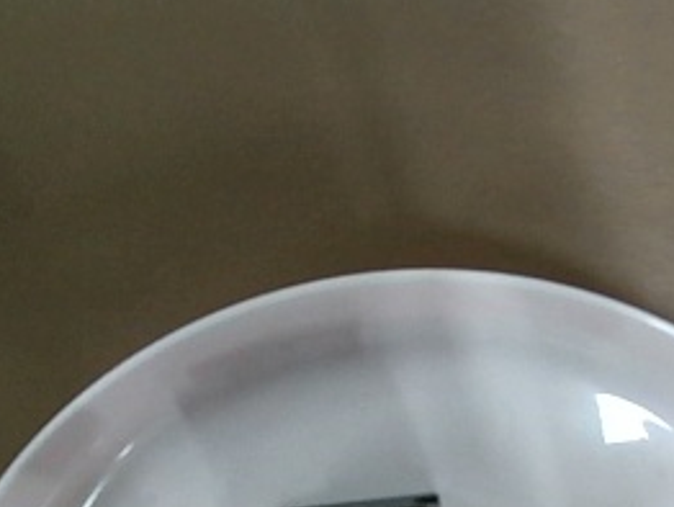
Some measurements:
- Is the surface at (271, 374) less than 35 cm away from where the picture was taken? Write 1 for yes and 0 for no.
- 1
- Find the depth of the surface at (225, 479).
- From where the picture was taken, the surface at (225, 479) is about 18.6 cm away.
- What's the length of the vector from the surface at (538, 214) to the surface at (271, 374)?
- As the crow flies, the surface at (538, 214) to the surface at (271, 374) is 5.6 cm.
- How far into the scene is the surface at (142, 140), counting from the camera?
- Seen from the camera, the surface at (142, 140) lies at a depth of 19.0 cm.
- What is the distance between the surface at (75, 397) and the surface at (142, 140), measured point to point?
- Measured in 3D, the distance from the surface at (75, 397) to the surface at (142, 140) is 4.8 cm.
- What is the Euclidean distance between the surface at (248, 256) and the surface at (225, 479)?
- The distance from the surface at (248, 256) to the surface at (225, 479) is 4.1 cm.
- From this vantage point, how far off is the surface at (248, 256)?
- The estimated depth of the surface at (248, 256) from the camera is 18.8 cm.
